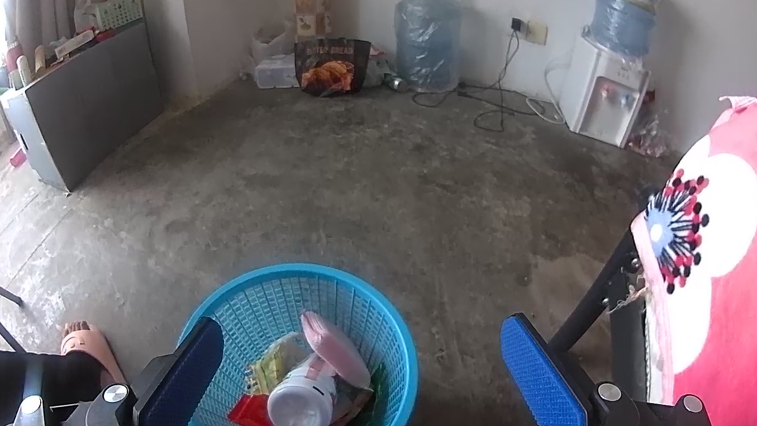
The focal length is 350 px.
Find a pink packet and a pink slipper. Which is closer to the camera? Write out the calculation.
Pink packet: pixel (332, 345), depth ≈ 35.9 cm
Pink slipper: pixel (88, 342), depth ≈ 45.2 cm
Depths: 35.9 < 45.2
Closer to the camera: pink packet
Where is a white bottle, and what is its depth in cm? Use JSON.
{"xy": [300, 403], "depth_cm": 29.3}
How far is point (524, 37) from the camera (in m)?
1.158
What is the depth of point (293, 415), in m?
0.292
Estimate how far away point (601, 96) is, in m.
0.981
